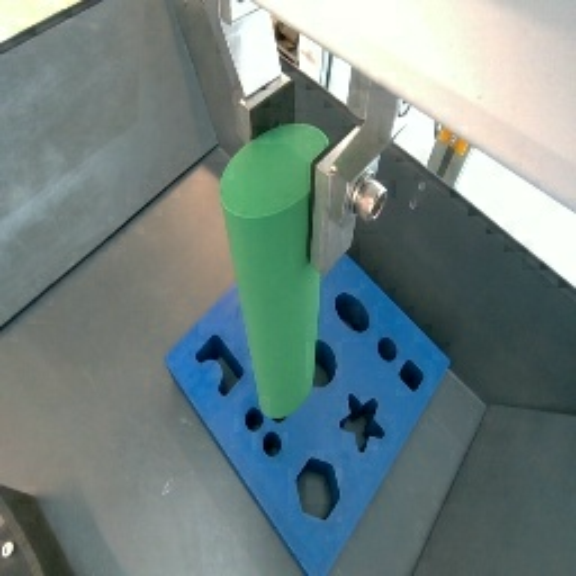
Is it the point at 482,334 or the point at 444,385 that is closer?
the point at 482,334

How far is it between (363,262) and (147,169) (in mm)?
334

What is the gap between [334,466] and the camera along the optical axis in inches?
13.63

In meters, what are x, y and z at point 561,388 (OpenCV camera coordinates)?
(0.293, 0.079, 0.364)

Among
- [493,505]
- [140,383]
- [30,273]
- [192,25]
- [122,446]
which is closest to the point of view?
[493,505]

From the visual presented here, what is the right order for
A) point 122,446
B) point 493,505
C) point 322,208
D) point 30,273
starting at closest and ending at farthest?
1. point 322,208
2. point 493,505
3. point 122,446
4. point 30,273

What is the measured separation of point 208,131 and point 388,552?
0.509 meters

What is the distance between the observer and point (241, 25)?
0.115 m

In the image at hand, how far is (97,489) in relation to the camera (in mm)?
375

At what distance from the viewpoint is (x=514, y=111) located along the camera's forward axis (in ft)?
0.199

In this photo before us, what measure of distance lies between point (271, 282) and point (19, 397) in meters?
0.420

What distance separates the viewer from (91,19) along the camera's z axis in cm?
47.7

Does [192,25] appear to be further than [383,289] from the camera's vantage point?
Yes

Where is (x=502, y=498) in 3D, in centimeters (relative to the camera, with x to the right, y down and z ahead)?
(22.2, 15.8, 34.8)

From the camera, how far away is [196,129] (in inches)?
22.26

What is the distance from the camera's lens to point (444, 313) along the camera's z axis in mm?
427

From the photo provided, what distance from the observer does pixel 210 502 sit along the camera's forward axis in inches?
14.75

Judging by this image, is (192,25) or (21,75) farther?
(192,25)

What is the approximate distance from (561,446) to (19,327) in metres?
0.628

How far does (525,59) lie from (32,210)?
21.14 inches

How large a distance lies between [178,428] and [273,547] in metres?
0.143

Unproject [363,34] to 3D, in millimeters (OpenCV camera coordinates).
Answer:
(17, -40, 74)

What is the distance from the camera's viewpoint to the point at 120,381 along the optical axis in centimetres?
42.3
